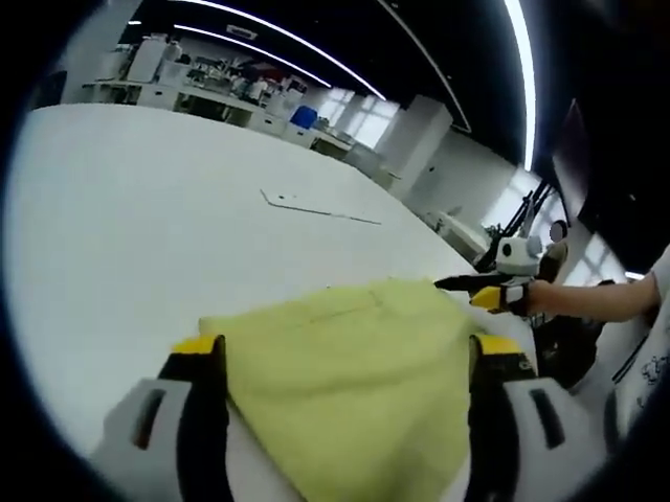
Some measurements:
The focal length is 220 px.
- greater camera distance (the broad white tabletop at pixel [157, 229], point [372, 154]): point [372, 154]
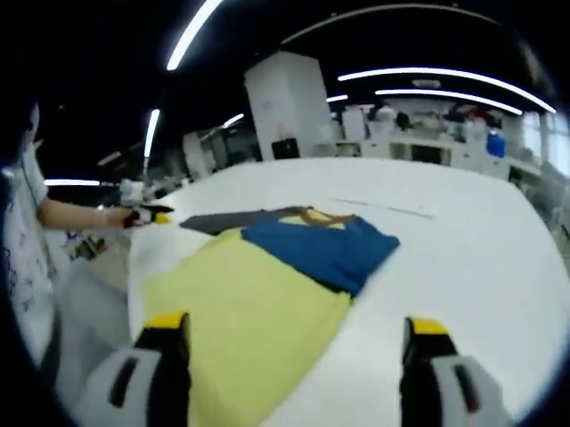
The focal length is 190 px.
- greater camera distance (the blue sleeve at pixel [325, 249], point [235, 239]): point [235, 239]
